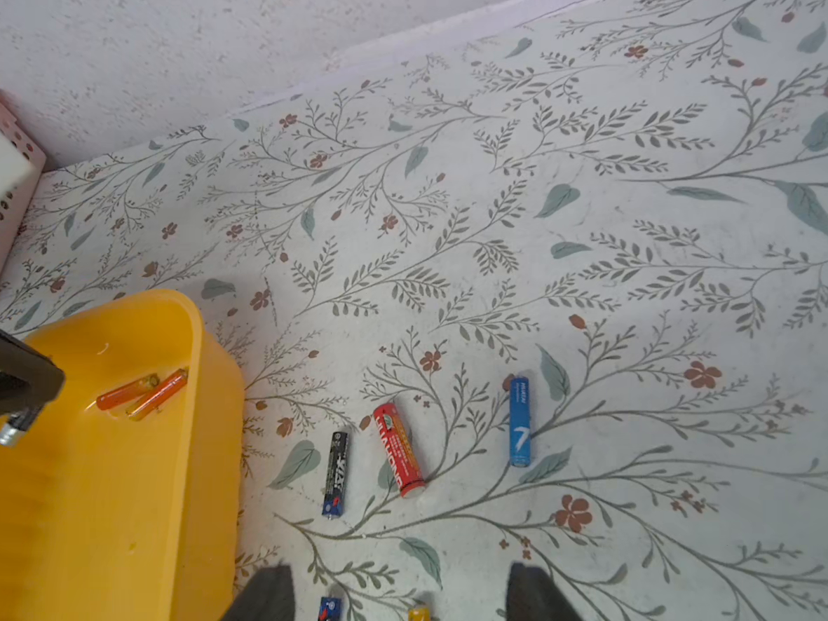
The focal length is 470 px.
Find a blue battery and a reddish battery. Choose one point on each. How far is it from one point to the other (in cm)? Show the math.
Blue battery: pixel (518, 382), depth ≈ 24.7 cm
Reddish battery: pixel (406, 469), depth ≈ 24.0 cm
Difference across the image ≈ 7.2 cm
Depth difference = 24.7 - 24.0 = 0.7 cm
Distance = sqrt(difference across the image^2 + depth difference^2) = sqrt(7.2^2 + 0.7^2) = 7.2 cm
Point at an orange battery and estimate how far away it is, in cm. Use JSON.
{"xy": [420, 615], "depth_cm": 21.1}
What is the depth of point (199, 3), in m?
0.441
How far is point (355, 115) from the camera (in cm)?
42.3
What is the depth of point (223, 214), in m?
0.411
